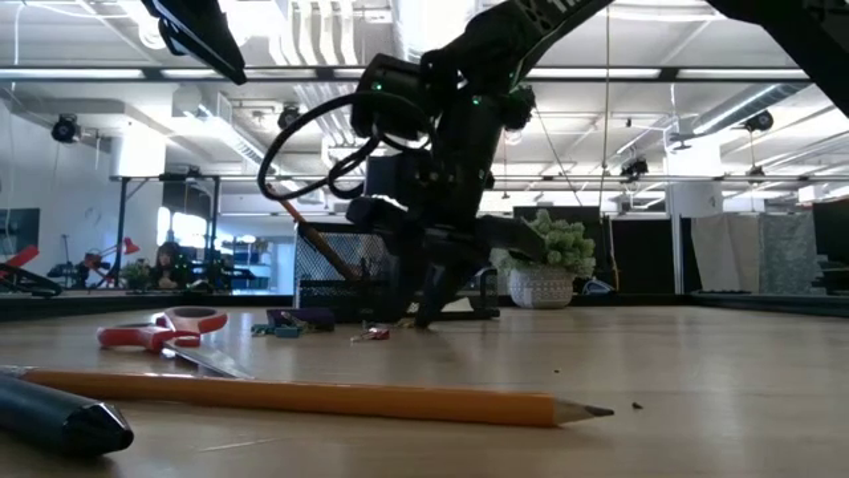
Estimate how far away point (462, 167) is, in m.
0.36
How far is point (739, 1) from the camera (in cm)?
40.2
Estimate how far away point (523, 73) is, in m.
0.41
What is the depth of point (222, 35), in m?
0.38
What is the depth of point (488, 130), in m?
0.37
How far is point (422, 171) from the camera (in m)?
0.30
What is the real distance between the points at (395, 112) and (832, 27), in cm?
37.7
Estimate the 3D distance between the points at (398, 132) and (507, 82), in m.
0.11
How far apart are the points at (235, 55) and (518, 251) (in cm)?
30.0
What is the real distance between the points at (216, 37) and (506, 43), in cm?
24.8
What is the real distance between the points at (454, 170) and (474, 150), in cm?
5.6
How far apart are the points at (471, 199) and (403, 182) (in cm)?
7.6
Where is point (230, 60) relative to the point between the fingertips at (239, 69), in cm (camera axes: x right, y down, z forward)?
0.1, 0.0, -2.1
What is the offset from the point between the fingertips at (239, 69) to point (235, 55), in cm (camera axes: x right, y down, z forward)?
0.5, -0.5, -2.0
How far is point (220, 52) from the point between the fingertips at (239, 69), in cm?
2.6
